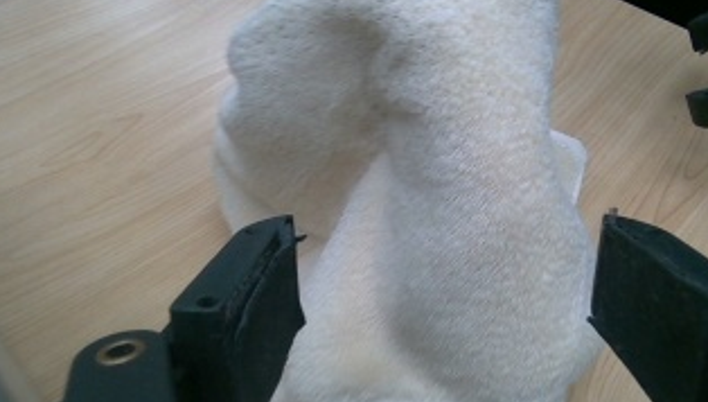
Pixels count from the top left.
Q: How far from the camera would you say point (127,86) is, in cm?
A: 33.4 centimetres
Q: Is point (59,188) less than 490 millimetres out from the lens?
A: yes
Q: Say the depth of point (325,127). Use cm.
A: 17.5 centimetres
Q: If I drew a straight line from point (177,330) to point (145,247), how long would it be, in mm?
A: 200 millimetres
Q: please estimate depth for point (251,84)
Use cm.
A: 17.3 centimetres
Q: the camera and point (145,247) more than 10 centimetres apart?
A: yes
